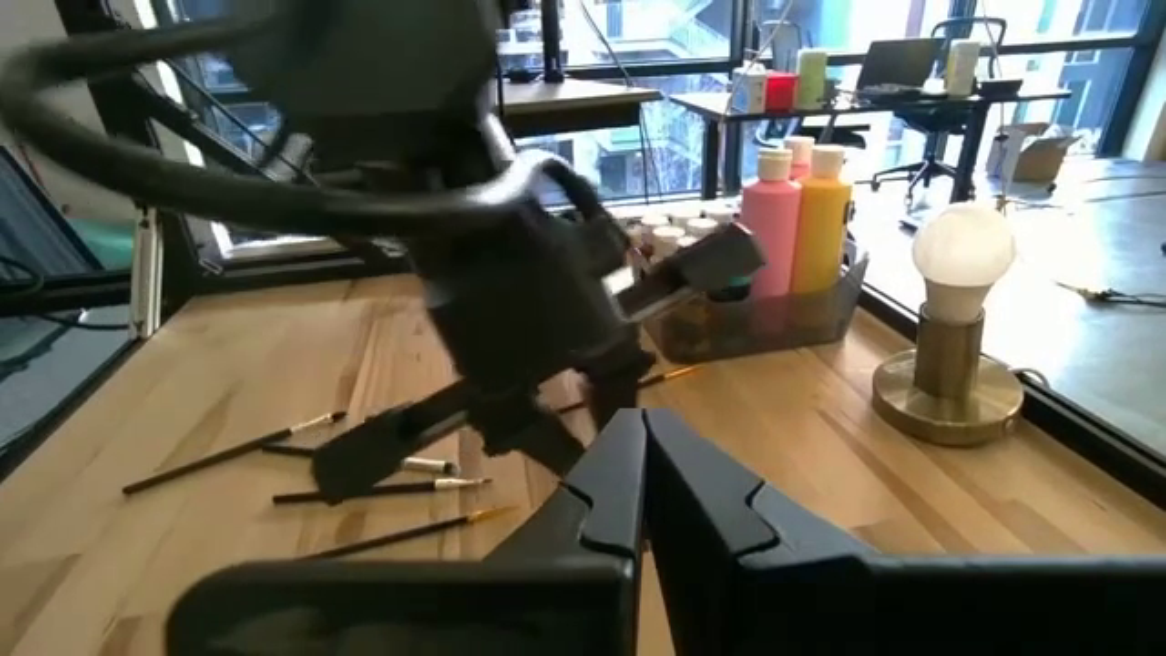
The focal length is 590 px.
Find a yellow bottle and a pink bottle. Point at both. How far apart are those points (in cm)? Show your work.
Yellow bottle: at (824, 212), depth ≈ 50.4 cm
Pink bottle: at (771, 197), depth ≈ 49.4 cm
Difference in the image plane ≈ 4.9 cm
Depth difference = 50.4 − 49.4 = 1.0 cm
Total distance = √(difference in the image plane² + depth difference²) = √(4.9² + 1.0²) = 5.0 cm
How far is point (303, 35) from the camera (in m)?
0.139
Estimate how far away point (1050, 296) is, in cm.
247.5
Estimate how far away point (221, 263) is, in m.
0.726
